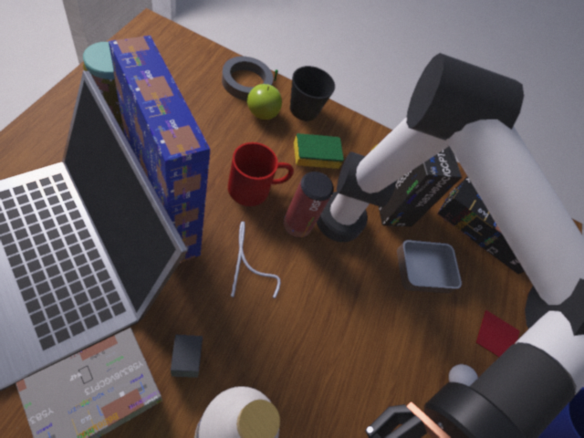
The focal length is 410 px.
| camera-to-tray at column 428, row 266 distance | 75.8 centimeters |
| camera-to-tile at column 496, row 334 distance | 72.4 centimeters |
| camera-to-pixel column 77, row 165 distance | 63.8 centimeters |
